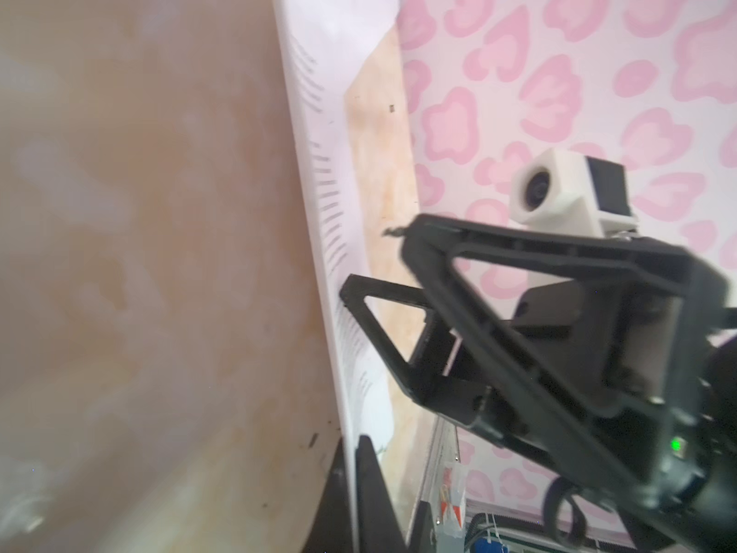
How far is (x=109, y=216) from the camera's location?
82mm

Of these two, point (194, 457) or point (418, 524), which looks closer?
point (194, 457)

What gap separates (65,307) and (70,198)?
2.6cm

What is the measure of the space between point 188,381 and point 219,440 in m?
0.03

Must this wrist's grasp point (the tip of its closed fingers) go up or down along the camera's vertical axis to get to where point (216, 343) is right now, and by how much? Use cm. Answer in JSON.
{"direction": "up", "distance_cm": 2.7}

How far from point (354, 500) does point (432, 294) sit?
5.1 cm

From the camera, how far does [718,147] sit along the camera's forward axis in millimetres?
354

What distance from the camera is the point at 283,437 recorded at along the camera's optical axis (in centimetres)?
14.4

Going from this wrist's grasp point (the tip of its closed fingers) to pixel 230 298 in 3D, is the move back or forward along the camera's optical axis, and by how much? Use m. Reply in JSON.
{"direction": "forward", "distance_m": 0.026}

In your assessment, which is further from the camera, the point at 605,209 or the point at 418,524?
the point at 418,524

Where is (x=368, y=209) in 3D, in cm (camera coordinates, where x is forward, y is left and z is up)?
(25.3, 0.1, 5.1)

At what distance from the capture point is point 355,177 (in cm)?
23.3

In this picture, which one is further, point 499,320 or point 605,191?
point 605,191

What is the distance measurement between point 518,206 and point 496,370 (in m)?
0.13

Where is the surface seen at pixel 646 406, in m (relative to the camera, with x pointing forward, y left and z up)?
(0.080, -0.068, -0.030)

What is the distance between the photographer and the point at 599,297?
99 mm

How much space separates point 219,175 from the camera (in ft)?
0.39

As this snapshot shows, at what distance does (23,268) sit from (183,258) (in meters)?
0.04

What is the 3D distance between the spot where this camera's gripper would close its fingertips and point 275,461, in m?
0.06

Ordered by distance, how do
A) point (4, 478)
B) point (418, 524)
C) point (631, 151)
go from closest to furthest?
point (4, 478)
point (418, 524)
point (631, 151)

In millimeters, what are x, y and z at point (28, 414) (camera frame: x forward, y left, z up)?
(65, 77, -29)

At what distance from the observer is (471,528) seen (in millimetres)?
580

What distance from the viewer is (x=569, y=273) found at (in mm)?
98

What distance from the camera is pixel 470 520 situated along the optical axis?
584 mm

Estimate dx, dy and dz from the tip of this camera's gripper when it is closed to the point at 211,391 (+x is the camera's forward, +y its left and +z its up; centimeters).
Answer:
(1.6, 5.1, 1.2)

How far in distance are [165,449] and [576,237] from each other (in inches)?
5.49

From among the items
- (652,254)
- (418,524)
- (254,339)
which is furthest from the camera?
(418,524)
